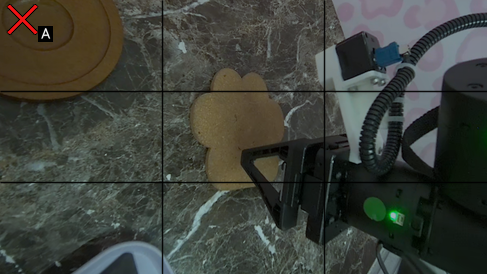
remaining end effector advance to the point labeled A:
14 centimetres
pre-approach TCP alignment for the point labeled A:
17 centimetres left, 6 centimetres up
